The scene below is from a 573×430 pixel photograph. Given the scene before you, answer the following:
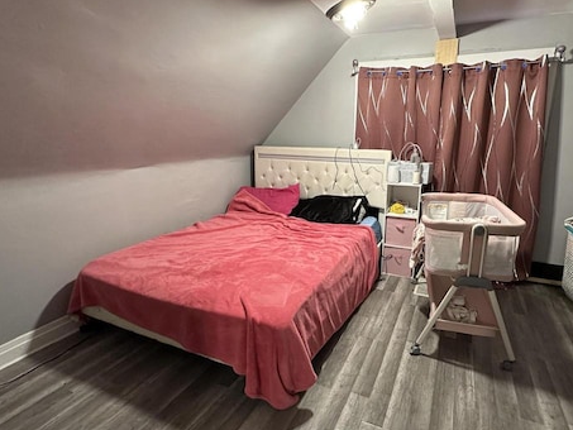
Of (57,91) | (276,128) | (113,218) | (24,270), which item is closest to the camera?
(57,91)

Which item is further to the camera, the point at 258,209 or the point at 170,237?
the point at 258,209

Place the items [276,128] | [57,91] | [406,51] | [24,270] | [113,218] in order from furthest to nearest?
[276,128] > [406,51] > [113,218] > [24,270] > [57,91]

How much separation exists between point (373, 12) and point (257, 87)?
1.21 meters

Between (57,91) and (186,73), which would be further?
(186,73)

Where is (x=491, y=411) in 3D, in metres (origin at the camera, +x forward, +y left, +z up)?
(1.56, -1.05, -1.01)

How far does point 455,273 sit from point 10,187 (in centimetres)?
268

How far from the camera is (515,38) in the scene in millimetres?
2673

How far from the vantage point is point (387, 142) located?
3301mm

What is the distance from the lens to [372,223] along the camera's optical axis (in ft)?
10.0

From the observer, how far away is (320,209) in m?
3.21

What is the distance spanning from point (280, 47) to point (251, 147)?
1.36 meters

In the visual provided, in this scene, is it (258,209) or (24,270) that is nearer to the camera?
(24,270)

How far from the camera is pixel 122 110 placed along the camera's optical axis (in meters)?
2.28

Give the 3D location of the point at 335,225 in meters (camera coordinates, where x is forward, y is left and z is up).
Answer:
(2.95, -0.47, -0.09)

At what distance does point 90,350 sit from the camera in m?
2.28

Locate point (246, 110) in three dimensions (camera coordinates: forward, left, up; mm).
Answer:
(3267, 379, 1042)

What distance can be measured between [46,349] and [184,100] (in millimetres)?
1944

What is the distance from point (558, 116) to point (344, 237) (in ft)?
7.24

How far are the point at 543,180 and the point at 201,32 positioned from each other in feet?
10.2

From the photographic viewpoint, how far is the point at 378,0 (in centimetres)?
242

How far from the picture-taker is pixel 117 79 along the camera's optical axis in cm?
206

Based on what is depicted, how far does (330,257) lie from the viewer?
2.21m
